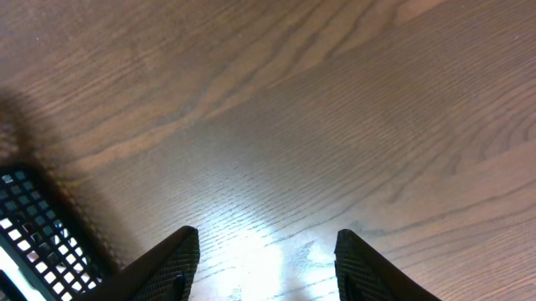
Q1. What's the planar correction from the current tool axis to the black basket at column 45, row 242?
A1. 21.1 cm to the left, 11.7 cm down

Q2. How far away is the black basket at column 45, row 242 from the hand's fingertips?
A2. 27.1 cm

